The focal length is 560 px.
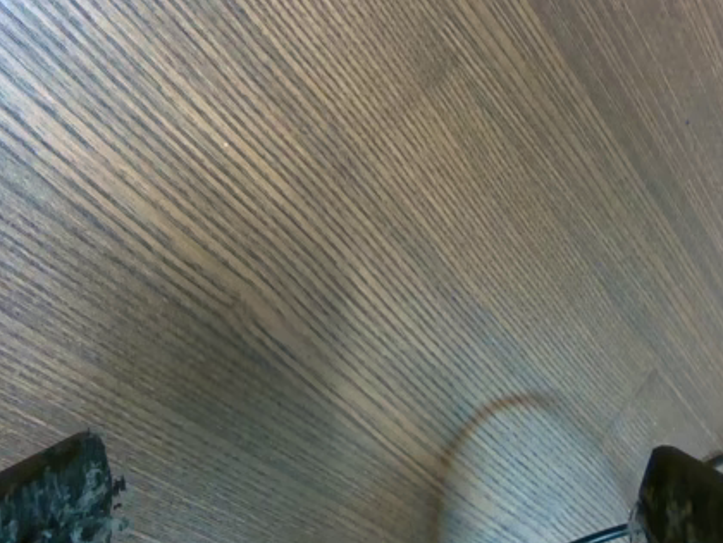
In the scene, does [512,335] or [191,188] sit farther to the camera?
[512,335]

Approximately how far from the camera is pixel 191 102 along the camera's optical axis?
0.13 m

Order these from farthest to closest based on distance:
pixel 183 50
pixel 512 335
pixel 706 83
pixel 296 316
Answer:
pixel 706 83 > pixel 512 335 > pixel 296 316 > pixel 183 50

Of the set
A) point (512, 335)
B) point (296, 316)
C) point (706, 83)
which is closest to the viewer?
point (296, 316)

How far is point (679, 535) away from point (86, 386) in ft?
0.41

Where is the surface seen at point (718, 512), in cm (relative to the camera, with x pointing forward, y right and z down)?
(7.3, 4.9, 3.3)

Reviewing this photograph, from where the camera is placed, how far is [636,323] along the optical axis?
0.747 ft

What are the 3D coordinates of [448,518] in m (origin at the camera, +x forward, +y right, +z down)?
(0.199, 0.031, 0.089)

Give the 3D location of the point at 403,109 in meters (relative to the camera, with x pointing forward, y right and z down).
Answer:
(0.160, 0.012, -0.046)

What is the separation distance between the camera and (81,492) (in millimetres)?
89

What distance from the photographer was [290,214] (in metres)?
0.15

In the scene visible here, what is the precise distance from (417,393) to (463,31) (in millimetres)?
113

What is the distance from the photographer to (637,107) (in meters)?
0.20

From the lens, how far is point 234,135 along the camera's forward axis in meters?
0.14

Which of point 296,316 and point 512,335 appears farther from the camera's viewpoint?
point 512,335

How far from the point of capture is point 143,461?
5.72 inches

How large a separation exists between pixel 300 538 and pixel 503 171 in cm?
13.2

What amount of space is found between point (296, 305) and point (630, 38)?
15.3 centimetres

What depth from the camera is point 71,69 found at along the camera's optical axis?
122 millimetres

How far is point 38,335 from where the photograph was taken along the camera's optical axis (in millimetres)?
129

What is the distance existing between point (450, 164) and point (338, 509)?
113mm

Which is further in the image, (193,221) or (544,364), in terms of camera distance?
(544,364)

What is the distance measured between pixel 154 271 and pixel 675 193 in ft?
0.66
